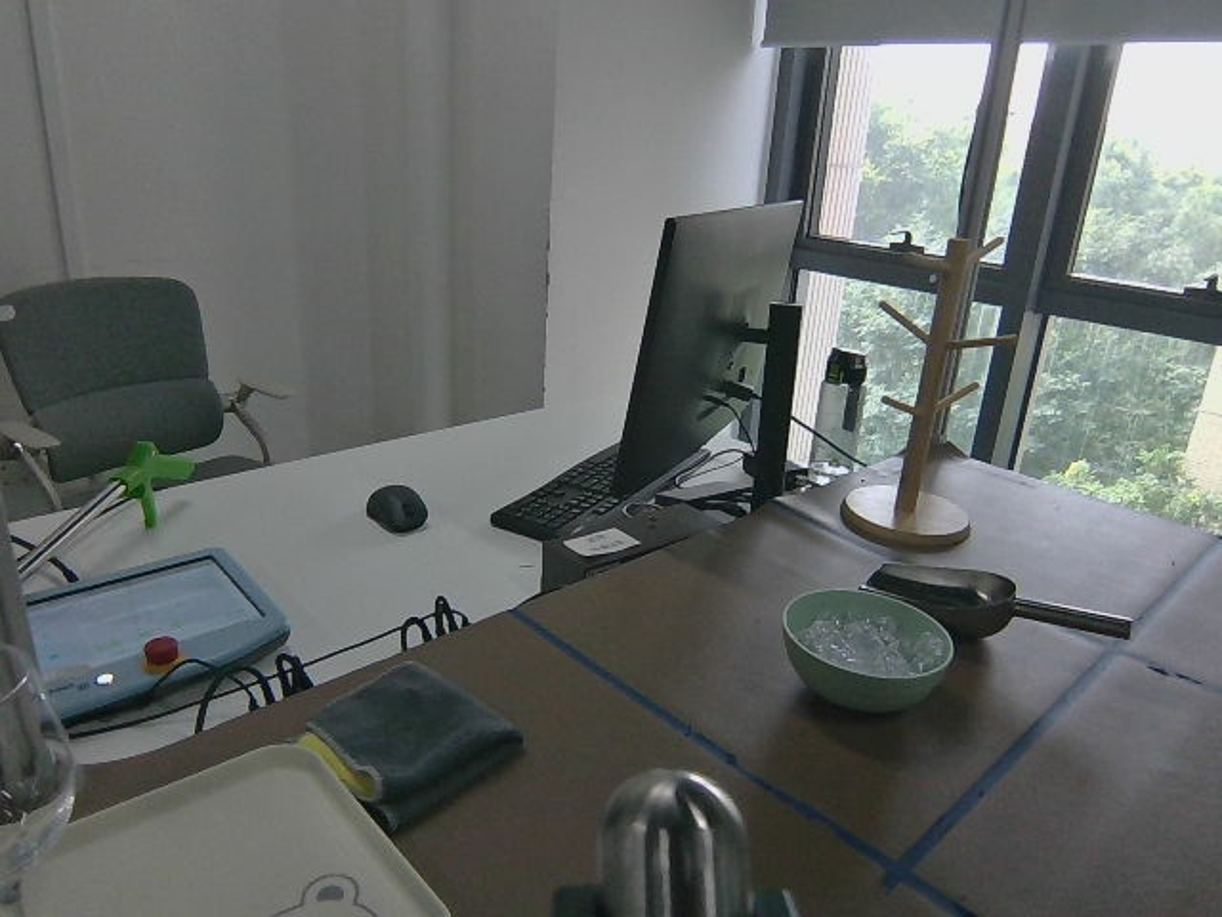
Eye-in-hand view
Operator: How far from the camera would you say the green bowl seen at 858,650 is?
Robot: 29.4 inches
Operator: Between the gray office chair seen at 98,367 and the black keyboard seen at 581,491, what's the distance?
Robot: 53.5 inches
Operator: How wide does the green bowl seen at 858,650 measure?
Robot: 5.3 inches
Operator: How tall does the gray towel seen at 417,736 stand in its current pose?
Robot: 0.9 inches
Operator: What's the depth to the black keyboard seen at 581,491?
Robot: 52.8 inches
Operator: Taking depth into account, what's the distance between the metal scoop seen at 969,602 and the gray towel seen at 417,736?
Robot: 20.2 inches
